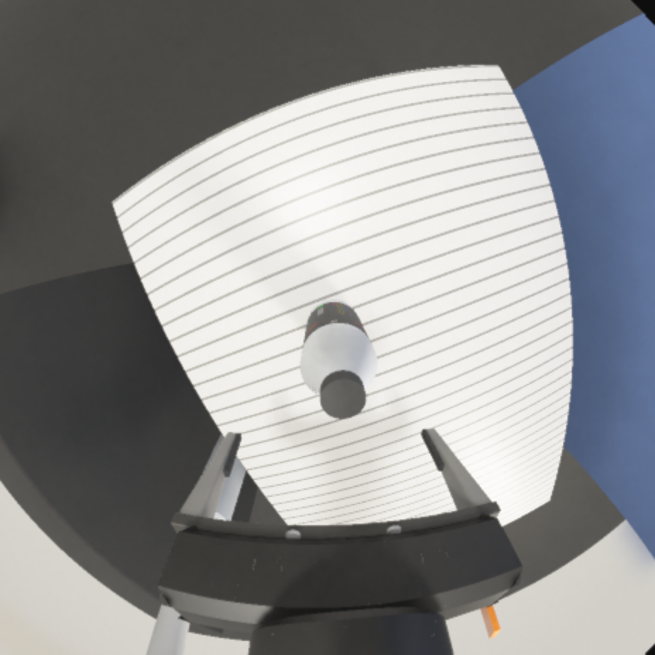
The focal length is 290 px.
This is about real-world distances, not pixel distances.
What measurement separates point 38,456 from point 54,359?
0.629 feet

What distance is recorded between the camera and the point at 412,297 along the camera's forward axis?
335 millimetres

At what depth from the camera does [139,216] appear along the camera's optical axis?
29.5cm

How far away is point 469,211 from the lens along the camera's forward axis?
1.001 ft

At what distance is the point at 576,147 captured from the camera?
299 mm

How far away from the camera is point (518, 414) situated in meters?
0.392

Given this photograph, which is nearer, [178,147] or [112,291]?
[112,291]

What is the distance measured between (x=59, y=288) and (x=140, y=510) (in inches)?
19.93

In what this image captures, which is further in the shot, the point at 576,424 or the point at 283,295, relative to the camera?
the point at 576,424

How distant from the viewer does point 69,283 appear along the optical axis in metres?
0.455

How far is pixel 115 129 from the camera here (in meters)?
0.744

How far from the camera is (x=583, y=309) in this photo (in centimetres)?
44.8

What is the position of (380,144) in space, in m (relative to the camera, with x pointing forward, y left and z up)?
(0.283, -0.064, 0.208)

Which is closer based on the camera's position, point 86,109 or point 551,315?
point 551,315

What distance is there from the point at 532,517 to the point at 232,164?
8.454 feet

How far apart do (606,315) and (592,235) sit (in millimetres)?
156

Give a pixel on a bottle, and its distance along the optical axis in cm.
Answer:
[338,359], 20.0 cm

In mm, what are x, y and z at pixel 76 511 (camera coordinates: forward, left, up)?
(289, 425, -318)
